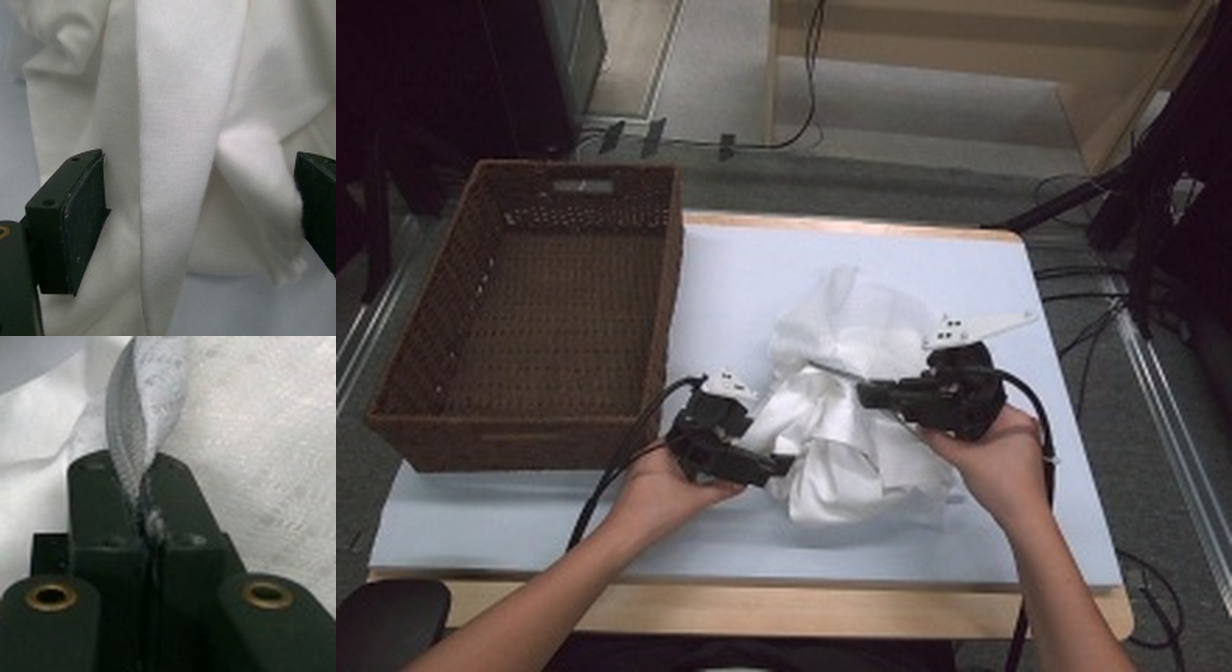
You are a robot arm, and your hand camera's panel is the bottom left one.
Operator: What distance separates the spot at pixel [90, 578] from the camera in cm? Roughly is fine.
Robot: 8 cm, roughly.
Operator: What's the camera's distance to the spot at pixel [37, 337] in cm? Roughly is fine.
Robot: Somewhere near 32 cm.
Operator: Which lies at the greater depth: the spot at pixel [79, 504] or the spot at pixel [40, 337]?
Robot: The spot at pixel [40, 337], it's more distant.
